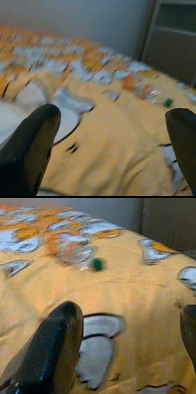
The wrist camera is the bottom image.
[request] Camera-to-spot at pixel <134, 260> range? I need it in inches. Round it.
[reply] Approximately 23 inches
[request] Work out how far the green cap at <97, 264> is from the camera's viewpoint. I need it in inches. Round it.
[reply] Approximately 21 inches
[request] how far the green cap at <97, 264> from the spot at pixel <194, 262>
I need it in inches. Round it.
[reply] Approximately 11 inches
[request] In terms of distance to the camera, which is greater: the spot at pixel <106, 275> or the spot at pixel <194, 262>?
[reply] The spot at pixel <194, 262>
